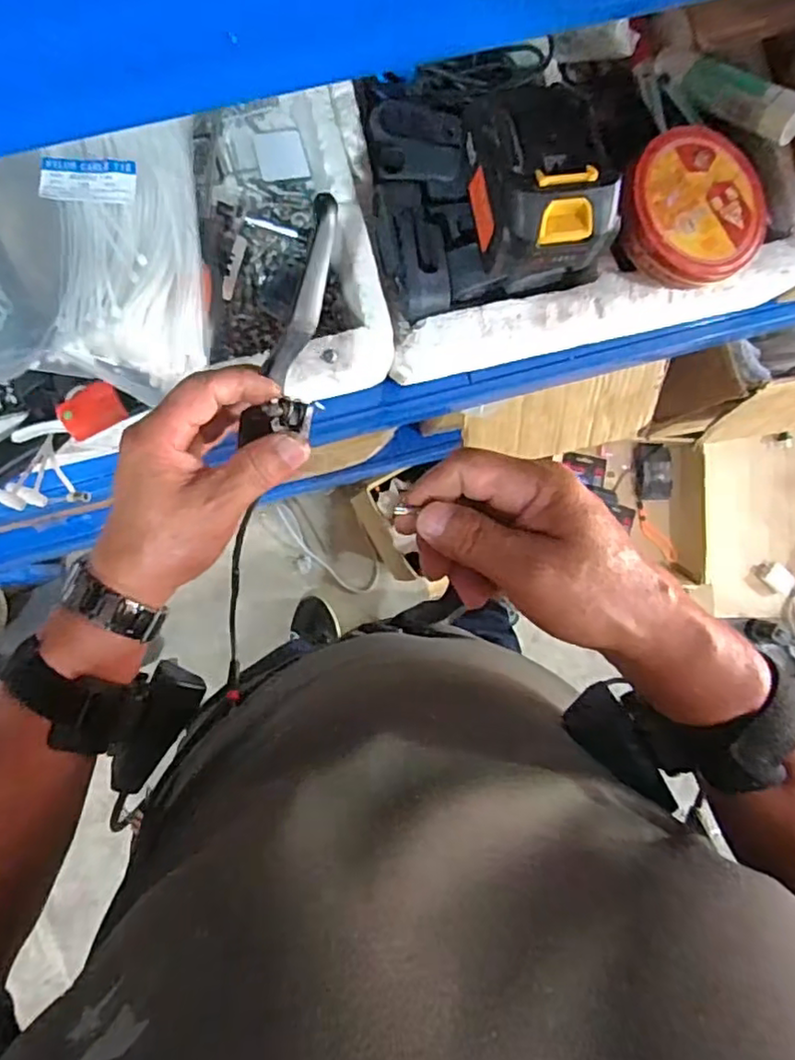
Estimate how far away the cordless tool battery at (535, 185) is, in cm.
39.9
